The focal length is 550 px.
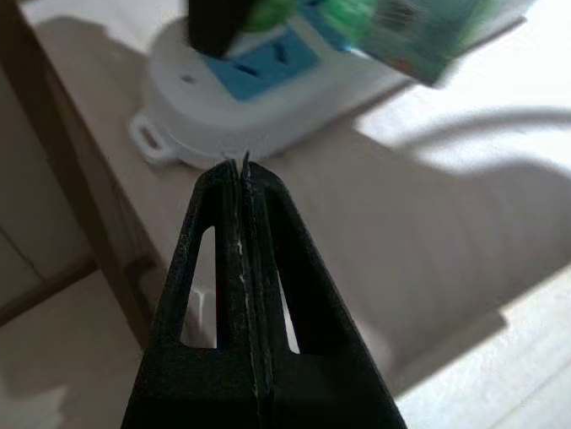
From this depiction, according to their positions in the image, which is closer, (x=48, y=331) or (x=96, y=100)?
(x=96, y=100)

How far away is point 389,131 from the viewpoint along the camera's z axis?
0.22 metres

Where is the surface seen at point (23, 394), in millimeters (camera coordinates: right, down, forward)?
(-411, 285, 822)

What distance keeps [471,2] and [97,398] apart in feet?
2.80

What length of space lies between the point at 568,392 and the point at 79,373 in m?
0.76

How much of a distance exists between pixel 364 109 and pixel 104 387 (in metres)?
0.77

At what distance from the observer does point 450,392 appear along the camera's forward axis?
91.3 centimetres

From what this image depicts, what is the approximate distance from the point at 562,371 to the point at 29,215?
0.84 meters

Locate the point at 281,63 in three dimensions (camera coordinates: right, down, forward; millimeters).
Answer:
(-2, -52, 195)

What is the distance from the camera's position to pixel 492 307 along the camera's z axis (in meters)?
0.20

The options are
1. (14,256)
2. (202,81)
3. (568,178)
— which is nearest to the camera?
(202,81)

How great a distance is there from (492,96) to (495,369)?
794 millimetres

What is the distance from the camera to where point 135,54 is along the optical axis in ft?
0.81

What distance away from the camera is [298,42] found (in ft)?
0.66

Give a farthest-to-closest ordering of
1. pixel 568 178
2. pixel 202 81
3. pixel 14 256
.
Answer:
pixel 14 256 > pixel 568 178 > pixel 202 81

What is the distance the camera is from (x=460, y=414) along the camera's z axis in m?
0.90

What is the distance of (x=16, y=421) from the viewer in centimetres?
80.3

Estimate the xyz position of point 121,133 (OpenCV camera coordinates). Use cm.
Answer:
(-6.9, -3.4, 22.5)

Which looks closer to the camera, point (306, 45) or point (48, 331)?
point (306, 45)

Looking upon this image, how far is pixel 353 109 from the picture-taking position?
22.4 centimetres

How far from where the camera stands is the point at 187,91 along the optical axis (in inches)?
7.26

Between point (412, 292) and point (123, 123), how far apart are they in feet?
0.43
